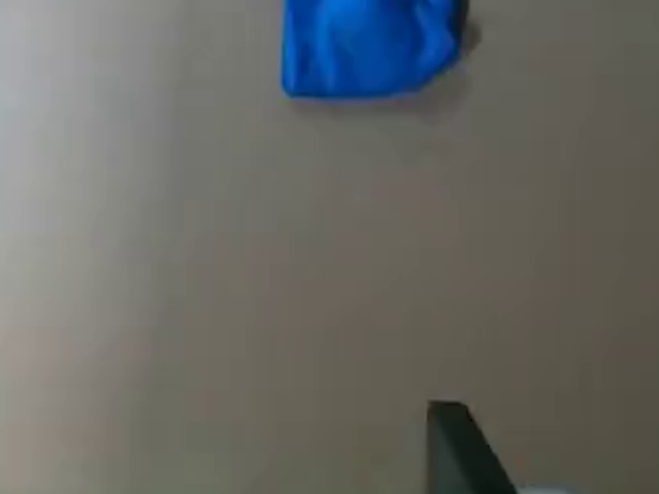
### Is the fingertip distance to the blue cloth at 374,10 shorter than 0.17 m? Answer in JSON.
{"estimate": false}

